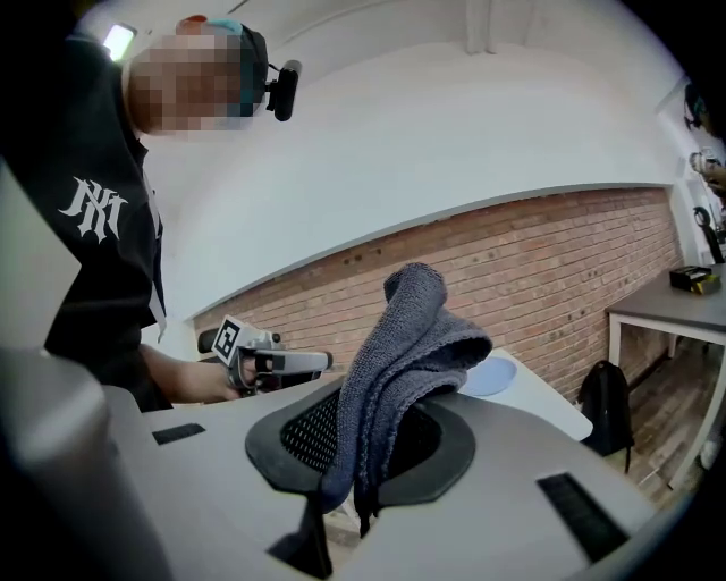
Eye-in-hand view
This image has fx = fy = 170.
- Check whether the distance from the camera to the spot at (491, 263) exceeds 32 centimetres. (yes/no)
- Yes
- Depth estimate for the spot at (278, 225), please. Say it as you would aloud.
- Ninety-three centimetres
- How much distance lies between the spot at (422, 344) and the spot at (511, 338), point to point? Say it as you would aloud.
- Ninety-six centimetres
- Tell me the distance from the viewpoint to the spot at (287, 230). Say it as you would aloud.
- Ninety-one centimetres
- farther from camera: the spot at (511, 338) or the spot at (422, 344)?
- The spot at (511, 338)
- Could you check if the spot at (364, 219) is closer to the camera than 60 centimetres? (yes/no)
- No
